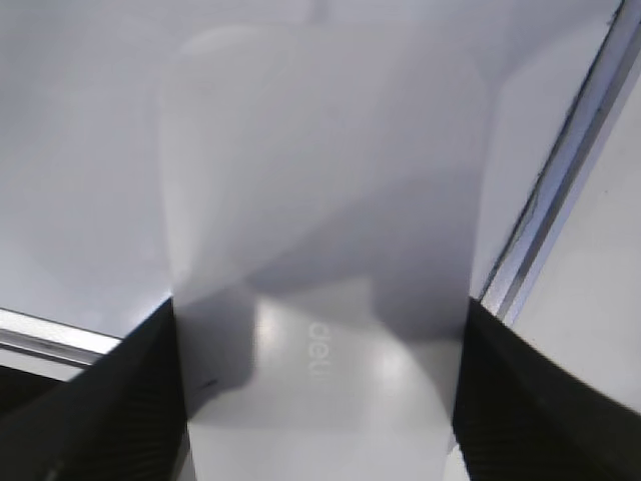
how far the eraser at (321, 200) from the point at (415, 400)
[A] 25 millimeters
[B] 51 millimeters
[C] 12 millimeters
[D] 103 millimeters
B
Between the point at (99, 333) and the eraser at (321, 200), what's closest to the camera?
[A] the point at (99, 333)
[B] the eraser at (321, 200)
B
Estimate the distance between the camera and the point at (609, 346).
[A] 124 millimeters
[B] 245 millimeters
B
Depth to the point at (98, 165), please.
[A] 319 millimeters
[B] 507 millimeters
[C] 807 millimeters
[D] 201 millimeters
D
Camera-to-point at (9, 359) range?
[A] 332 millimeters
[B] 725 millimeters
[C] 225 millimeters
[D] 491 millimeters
C
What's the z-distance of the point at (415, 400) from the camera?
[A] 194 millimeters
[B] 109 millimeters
B
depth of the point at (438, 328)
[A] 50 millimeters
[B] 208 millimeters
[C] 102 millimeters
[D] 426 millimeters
C
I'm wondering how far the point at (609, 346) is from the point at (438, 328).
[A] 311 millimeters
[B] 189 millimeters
B
